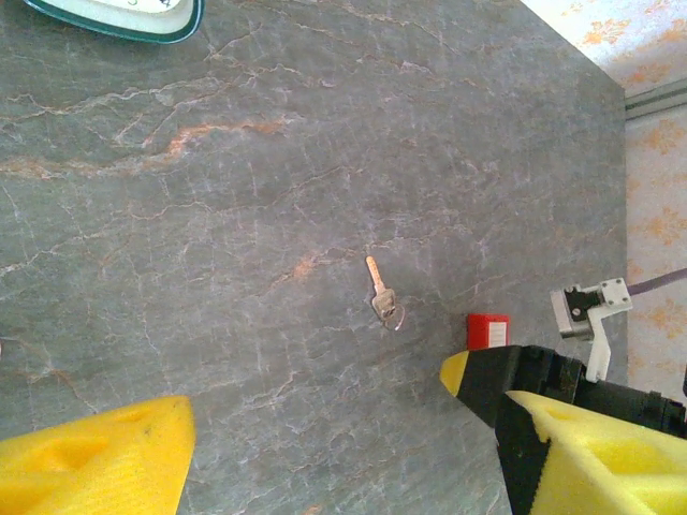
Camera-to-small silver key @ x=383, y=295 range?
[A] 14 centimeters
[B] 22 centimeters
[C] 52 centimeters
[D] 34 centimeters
[D]
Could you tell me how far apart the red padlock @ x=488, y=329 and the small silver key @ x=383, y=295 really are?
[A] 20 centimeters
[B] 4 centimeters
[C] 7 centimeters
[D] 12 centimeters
[D]
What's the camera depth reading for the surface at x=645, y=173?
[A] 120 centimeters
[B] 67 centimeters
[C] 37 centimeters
[B]
